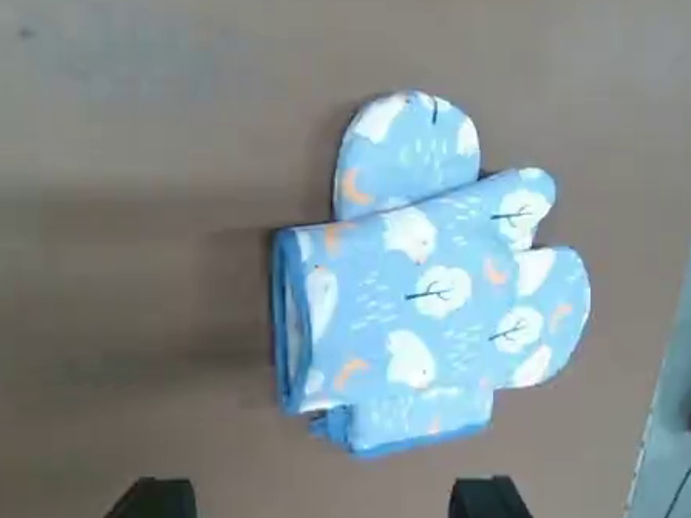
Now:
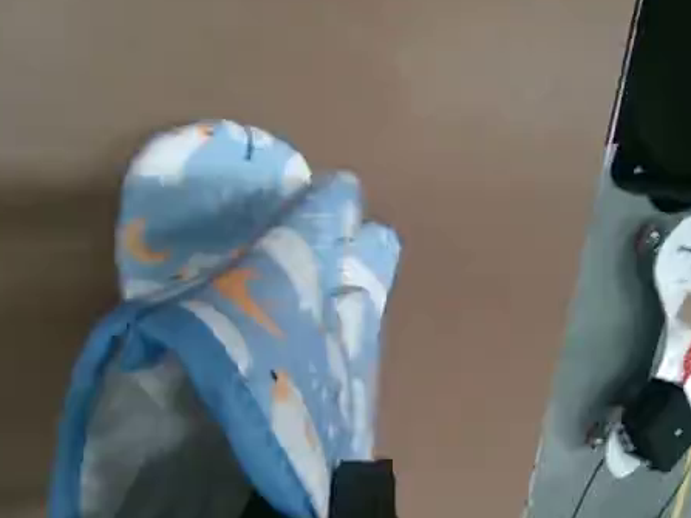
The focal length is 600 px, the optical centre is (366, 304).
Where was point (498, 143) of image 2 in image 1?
[628, 109]
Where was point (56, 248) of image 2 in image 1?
[291, 191]
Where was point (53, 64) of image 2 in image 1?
[298, 51]
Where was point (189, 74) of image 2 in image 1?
[389, 56]
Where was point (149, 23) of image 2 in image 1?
[364, 18]
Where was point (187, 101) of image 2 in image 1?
[387, 77]
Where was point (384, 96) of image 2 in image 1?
[534, 70]
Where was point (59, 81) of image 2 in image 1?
[301, 63]
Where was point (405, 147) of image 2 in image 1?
[550, 113]
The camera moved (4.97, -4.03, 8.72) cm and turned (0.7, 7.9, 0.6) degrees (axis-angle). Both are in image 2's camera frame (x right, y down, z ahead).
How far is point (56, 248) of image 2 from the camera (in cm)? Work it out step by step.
Match in image 1: (291, 191)
Lens distortion: small
Without the rotation = (291, 191) rotated by (-0.7, -7.9, -0.6) degrees = (204, 197)
Shift in x = 204 - 56 = 148 px
Pixels from centre = 204 - 366 = -162 px
Depth = (focal length * move right - pixels from centre * move ahead) / shift = (600 * 4.97 - (-162) * 8.72) / 148 = (2982 - (-1412.64)) / 148 = 4394.64 / 148 = 29.7 cm
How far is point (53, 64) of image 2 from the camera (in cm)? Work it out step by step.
Match in image 1: (298, 51)
Lens distortion: small
Without the rotation = (298, 51) rotated by (-0.7, -7.9, -0.6) degrees = (210, 54)
Shift in x = 210 - 53 = 157 px
Pixels from centre = 210 - 366 = -156 px
Depth = (focal length * move right - pixels from centre * move ahead) / shift = (600 * 4.97 - (-156) * 8.72) / 157 = (2982 - (-1360.32)) / 157 = 4342.32 / 157 = 27.7 cm
